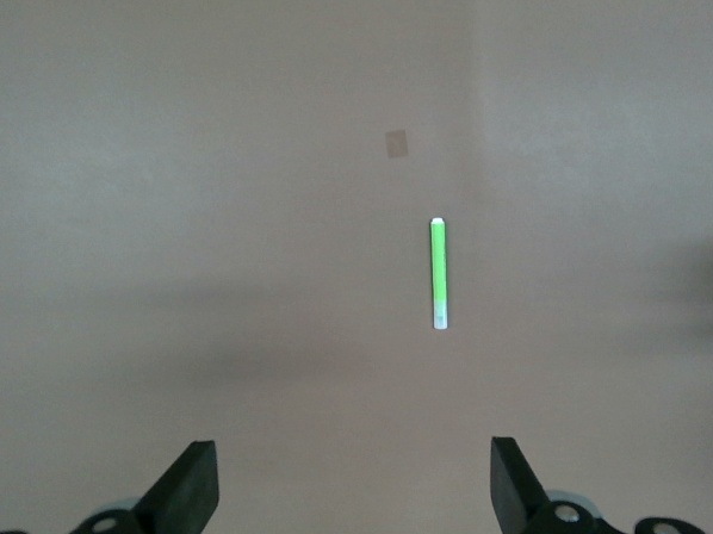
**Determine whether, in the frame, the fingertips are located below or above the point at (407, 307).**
Below.

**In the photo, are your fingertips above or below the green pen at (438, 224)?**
Below.

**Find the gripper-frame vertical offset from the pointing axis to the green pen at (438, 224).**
8.4cm up.

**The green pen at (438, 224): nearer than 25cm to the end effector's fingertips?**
No.

